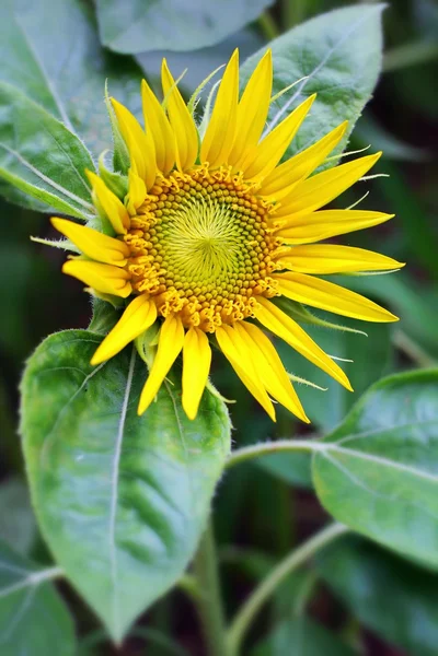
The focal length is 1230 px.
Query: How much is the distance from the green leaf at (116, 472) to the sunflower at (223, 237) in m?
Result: Approximately 0.108 m
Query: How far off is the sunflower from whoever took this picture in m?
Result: Approximately 0.465 m
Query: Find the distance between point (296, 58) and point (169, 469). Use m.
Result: Approximately 0.190 m
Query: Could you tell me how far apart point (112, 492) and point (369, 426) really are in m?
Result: Approximately 0.137 m
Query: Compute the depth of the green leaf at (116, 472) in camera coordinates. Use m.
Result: Approximately 0.404 m
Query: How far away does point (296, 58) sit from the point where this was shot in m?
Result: Approximately 0.502 m
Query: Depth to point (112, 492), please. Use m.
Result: Approximately 0.399 m
